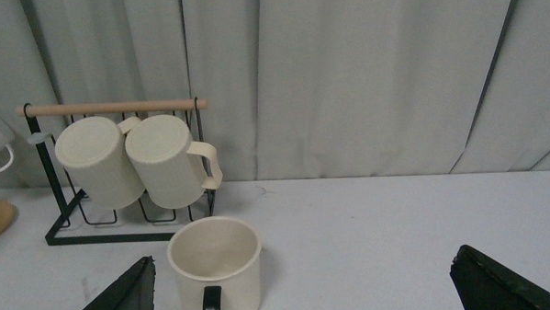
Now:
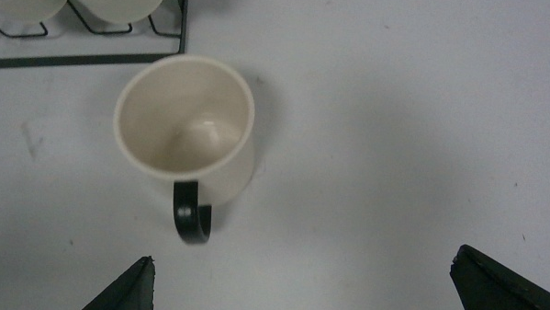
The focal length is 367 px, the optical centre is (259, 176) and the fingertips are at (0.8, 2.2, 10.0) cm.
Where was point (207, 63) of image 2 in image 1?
[232, 221]
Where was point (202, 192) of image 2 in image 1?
[223, 303]
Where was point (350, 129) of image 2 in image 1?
[333, 278]
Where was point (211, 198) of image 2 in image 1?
out of view
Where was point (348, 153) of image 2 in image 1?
[333, 293]
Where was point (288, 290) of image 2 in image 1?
out of view
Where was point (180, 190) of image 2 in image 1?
[208, 293]
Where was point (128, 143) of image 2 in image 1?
[175, 261]
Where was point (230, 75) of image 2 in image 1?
[246, 227]
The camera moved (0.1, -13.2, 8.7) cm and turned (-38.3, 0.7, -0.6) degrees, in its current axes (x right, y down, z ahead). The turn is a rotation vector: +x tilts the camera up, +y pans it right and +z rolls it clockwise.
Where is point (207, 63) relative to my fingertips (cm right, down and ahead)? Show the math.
Match in image 1: (232, 221)
Lens distortion: small
Corrected for the turn = (232, 221) rotated by (38.3, -0.7, 0.6) degrees = (223, -48)
Shift in y = -48 - 63 = -111 px
Pixels from centre = -48 - 176 = -224 px
Depth = (focal length * move down - pixels from centre * move ahead) / shift = (367 * (-13.2) - (-224) * 8.7) / (-111) = (-4844.4 - (-1948.8)) / (-111) = -2895.6 / (-111) = 26.1 cm
Right of the camera = (x - centre x) * depth / focal length = (207 - 259) * 26.1 / 367 = -3.7 cm
Down from the camera = (y - centre y) * depth / focal length = (63 - 176) * 26.1 / 367 = -8.0 cm
Offset = (right, down, depth) - fingertips = (-3.7, -8.0, 26.1) - (0.8, 2.2, 10.0) = (-4.5, -10.2, 16.1) cm
Between the fingers? no
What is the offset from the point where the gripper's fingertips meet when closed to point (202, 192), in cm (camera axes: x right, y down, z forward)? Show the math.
Match in image 1: (223, 303)
Lens distortion: small
Corrected for the turn = (223, 303) rotated by (38.3, -0.7, 0.6) degrees = (218, 48)
Shift in y = 48 - 192 = -144 px
Pixels from centre = 48 - 176 = -128 px
Depth = (focal length * move down - pixels from centre * move ahead) / shift = (367 * (-13.2) - (-128) * 8.7) / (-144) = (-4844.4 - (-1113.6)) / (-144) = -3730.8 / (-144) = 25.9 cm
Right of the camera = (x - centre x) * depth / focal length = (202 - 259) * 25.9 / 367 = -4.0 cm
Down from the camera = (y - centre y) * depth / focal length = (192 - 176) * 25.9 / 367 = 1.1 cm
Offset = (right, down, depth) - fingertips = (-4.0, 1.1, 25.9) - (0.8, 2.2, 10.0) = (-4.8, -1.1, 15.9) cm
Between the fingers? no
